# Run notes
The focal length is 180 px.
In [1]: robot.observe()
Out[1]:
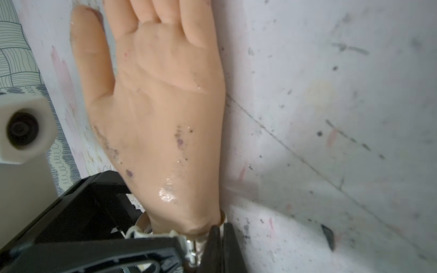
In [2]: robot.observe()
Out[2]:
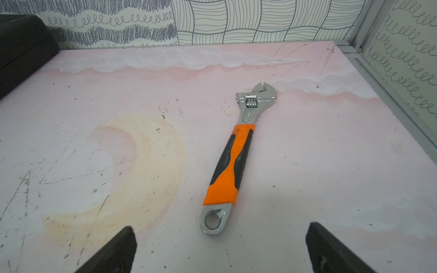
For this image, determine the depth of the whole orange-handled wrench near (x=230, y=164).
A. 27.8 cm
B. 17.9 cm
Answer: B
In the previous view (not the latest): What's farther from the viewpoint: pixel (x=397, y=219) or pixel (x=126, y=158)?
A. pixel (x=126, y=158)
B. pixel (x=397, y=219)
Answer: A
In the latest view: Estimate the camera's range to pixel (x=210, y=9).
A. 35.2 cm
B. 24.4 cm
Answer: A
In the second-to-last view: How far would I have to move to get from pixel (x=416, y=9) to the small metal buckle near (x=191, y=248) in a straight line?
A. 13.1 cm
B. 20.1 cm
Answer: A
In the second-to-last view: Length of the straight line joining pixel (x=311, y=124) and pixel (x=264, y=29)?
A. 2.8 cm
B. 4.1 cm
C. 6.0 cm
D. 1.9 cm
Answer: B
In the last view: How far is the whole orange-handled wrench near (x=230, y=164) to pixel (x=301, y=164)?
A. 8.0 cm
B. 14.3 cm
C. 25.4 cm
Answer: A
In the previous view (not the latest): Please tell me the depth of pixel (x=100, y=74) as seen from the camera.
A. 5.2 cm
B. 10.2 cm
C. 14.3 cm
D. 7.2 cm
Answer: B
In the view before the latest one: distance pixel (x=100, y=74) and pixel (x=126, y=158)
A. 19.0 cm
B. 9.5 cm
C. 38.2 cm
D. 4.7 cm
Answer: D
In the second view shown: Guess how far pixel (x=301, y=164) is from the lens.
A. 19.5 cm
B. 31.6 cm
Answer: A
